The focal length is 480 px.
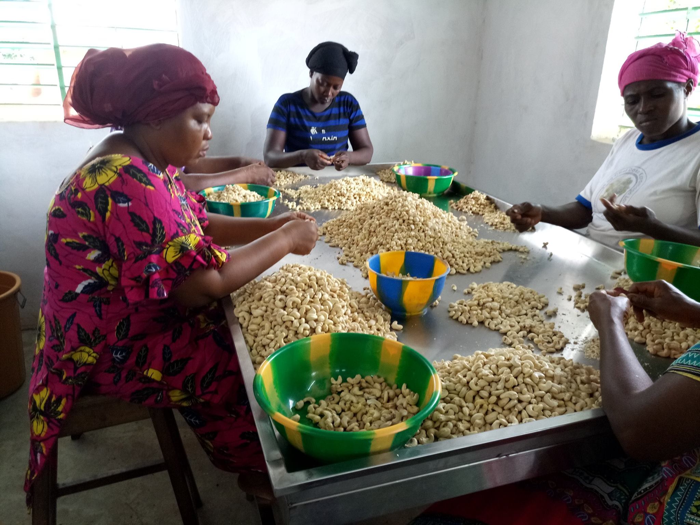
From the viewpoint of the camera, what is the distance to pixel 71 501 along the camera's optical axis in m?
2.04

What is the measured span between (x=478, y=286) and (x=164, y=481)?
1693mm

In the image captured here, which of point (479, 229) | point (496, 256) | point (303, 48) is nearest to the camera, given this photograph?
point (496, 256)

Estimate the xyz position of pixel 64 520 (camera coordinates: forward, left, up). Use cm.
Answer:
(195, 117, -106)

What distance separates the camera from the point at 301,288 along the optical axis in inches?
50.9

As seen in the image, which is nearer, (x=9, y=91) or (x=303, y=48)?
(x=9, y=91)

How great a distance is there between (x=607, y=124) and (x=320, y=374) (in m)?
3.17

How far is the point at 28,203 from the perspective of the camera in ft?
10.5

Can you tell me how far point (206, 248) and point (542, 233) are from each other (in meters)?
1.43

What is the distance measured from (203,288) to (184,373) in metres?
0.34

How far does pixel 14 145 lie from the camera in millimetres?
3061

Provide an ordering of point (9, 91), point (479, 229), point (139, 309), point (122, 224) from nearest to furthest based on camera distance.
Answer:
point (122, 224) < point (139, 309) < point (479, 229) < point (9, 91)

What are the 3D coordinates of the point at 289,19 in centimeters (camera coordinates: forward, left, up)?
(373, 47, 190)

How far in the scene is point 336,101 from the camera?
3.56m

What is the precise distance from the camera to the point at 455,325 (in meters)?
1.32

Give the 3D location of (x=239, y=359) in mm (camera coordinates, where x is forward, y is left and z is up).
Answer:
(1067, 248, -217)

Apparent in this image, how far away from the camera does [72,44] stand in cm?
307

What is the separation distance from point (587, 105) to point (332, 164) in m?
1.83

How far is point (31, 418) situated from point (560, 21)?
12.9ft

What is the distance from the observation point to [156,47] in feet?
3.92

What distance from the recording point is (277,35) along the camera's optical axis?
3.75 metres

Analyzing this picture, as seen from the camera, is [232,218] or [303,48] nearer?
[232,218]

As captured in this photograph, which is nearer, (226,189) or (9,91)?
(226,189)
